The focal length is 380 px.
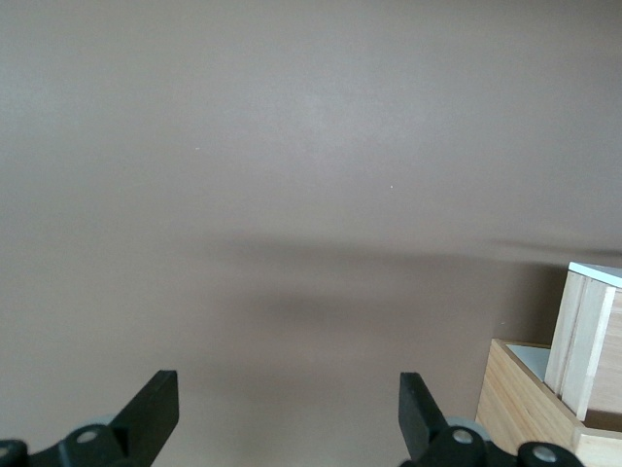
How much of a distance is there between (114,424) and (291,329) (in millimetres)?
454

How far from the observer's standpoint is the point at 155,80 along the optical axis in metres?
0.50

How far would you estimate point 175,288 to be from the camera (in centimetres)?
55.8

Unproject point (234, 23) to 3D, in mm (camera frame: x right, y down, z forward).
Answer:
(-103, -277, 485)

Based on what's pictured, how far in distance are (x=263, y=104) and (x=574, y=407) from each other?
496 mm

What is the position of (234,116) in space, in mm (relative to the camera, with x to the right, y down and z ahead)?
(-107, -164, 507)

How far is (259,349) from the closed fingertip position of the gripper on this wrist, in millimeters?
426

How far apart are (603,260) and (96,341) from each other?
0.75 metres

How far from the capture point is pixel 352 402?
57.9 centimetres

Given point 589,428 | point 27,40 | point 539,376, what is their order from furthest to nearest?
point 27,40, point 539,376, point 589,428

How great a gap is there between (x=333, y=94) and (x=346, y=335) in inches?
13.34

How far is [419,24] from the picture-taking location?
473 millimetres

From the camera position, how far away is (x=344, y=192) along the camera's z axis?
0.52 m

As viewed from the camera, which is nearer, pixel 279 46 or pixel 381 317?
pixel 279 46

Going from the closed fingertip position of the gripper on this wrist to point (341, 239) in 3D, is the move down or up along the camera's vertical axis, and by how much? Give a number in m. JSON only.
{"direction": "up", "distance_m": 0.059}

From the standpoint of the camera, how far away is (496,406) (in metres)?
0.52

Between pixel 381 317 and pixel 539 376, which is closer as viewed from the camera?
pixel 539 376

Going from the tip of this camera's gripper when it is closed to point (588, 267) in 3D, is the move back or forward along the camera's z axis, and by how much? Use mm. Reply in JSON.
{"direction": "forward", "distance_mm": 227}

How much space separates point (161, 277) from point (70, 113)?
0.26 m

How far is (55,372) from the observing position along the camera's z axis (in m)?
0.60

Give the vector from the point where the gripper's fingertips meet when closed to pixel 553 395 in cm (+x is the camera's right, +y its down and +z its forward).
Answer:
(27.1, 10.9, 24.2)

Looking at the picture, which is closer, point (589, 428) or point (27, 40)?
point (589, 428)

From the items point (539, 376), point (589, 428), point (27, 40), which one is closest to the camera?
point (589, 428)

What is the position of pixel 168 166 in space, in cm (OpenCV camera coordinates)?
(-20.3, -9.9, 52.5)

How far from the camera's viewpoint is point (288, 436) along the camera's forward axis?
0.59 m

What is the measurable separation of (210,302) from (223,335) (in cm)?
5.5

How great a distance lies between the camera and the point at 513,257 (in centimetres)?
52.3
